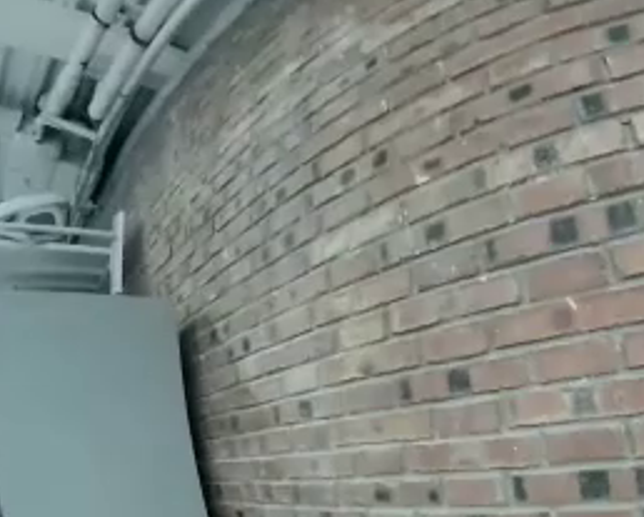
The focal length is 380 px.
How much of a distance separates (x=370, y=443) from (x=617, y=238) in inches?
20.83

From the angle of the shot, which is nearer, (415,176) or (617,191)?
(617,191)

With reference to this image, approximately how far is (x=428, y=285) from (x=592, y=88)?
1.295 feet

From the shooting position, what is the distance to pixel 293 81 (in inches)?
41.15

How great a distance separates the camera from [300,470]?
2.500 feet

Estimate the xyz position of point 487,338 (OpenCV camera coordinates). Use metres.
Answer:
(0.231, 0.106, 0.503)

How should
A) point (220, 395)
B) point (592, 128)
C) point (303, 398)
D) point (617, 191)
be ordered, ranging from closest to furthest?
point (617, 191), point (592, 128), point (303, 398), point (220, 395)

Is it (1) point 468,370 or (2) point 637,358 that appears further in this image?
(1) point 468,370

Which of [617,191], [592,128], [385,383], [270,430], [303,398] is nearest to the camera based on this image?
[617,191]

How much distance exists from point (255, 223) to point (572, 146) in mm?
734

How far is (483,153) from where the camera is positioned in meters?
0.583

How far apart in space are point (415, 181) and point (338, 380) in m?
0.386

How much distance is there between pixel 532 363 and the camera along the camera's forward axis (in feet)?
1.454

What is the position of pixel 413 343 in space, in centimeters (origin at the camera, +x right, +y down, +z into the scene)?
(14.1, 13.3, 60.1)

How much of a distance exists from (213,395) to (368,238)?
0.663 meters

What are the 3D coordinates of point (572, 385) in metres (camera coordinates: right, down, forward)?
(0.315, 0.150, 0.394)

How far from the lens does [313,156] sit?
899 mm

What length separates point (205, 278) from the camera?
1.181 metres

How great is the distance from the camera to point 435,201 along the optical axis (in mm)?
628

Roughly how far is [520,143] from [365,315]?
1.258 ft

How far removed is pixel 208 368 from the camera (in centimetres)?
110.9

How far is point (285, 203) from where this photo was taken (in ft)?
3.073

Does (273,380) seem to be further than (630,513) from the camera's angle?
Yes
